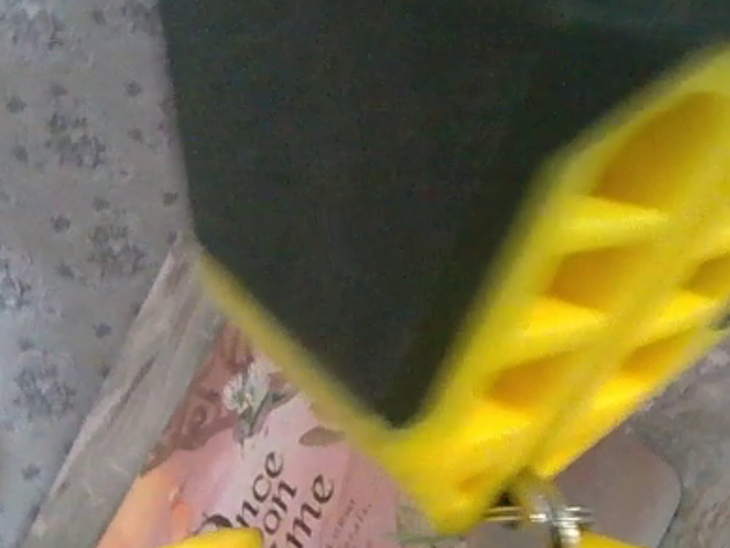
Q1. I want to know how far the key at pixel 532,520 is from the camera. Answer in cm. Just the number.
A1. 7.8

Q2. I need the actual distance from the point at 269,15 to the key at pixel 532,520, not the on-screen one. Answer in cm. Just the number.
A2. 5.7

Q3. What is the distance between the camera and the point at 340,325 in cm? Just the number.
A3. 5.8

